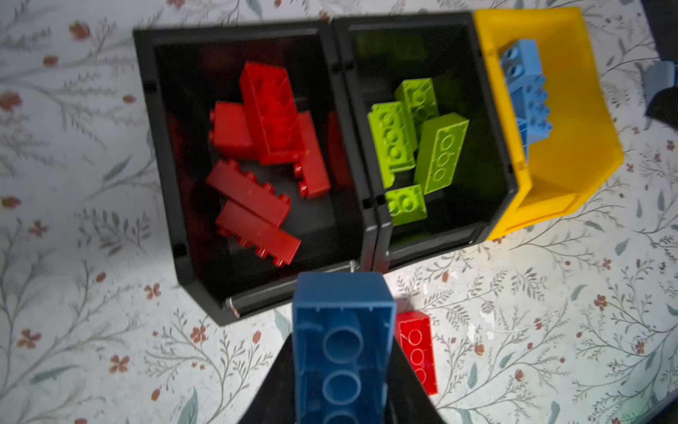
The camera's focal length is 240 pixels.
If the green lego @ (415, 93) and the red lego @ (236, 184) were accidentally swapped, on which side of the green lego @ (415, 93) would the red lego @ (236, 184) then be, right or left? Right
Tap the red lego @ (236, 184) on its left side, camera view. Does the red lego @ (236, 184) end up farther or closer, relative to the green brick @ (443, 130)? Closer
